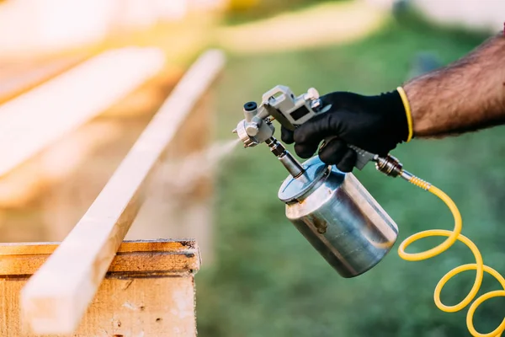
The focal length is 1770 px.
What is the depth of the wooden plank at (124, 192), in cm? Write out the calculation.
Edge pixels: (210, 49), (48, 334)
Actual size ≈ 37.1 cm
Size in pixels = √((210 − 48)² + (334 − 49)²) = 328 px
Distance = focal length × actual size / size in pixels = 1770 × 37.1 / 328 = 200.2 cm
